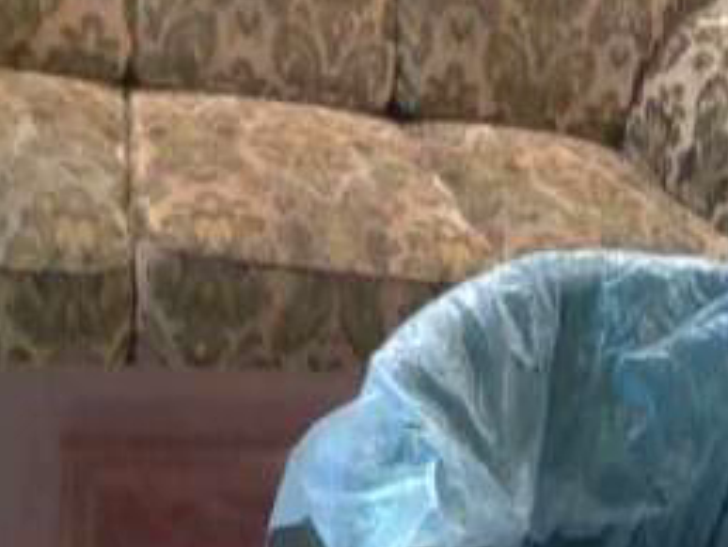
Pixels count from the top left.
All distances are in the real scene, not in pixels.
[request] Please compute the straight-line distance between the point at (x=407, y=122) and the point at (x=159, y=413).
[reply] approx. 1.091 metres
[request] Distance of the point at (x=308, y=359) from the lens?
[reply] approx. 1.306 metres
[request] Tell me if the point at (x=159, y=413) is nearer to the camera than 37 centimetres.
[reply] no
